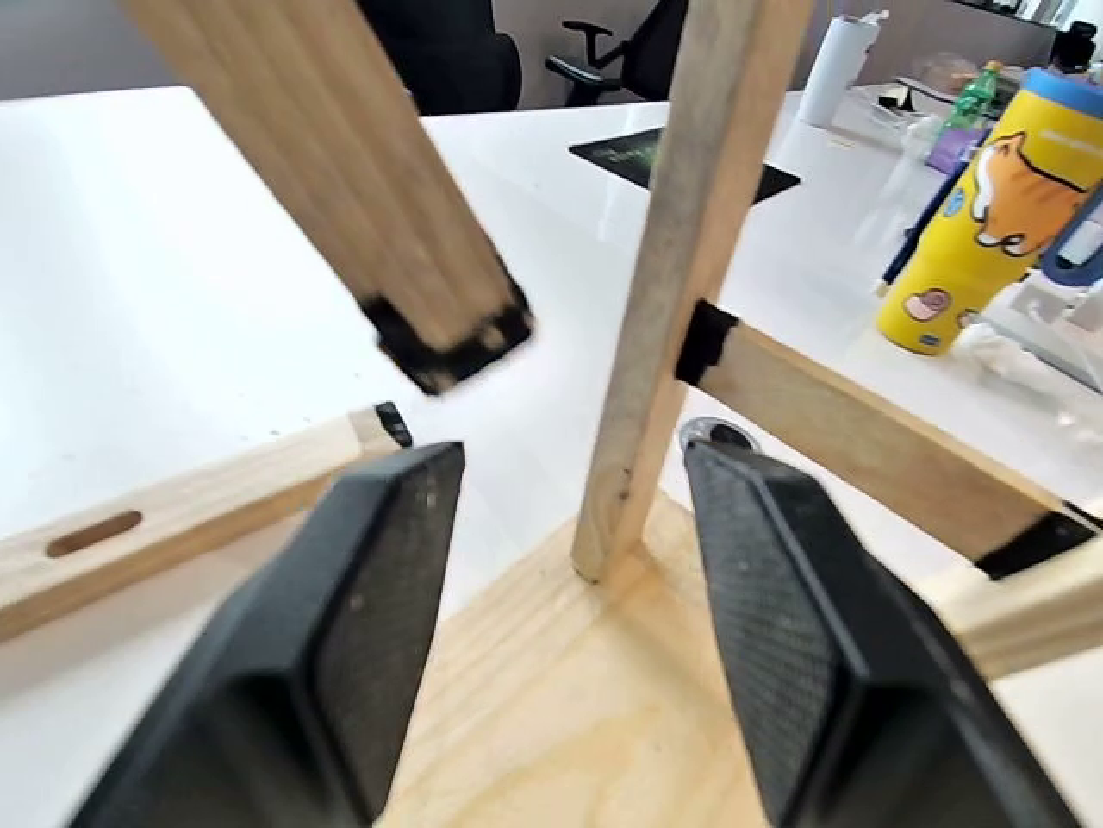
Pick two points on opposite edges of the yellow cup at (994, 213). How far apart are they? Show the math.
Actual size ≈ 7.8 cm
Edges: (956, 188), (1045, 247)
Apparent size = √((1045 − 956)² + (247 − 188)²) = 107 px
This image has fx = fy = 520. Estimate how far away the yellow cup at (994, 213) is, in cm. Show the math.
Distance = focal length × actual size / apparent size = 520 × 7.8 / 107 = 37.9 cm
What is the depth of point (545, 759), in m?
0.177
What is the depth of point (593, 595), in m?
0.222
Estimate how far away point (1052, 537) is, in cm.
12.9
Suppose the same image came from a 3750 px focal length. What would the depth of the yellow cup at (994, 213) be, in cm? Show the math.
Distance = focal length × actual size / apparent size = 3750 × 7.8 / 107 = 273.4 cm
